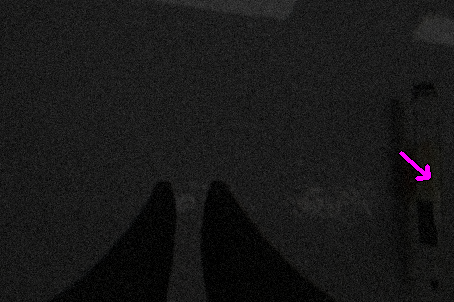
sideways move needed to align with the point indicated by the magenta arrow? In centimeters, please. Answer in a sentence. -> It comes to 16.1cm right.
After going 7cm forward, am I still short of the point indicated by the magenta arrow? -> yes
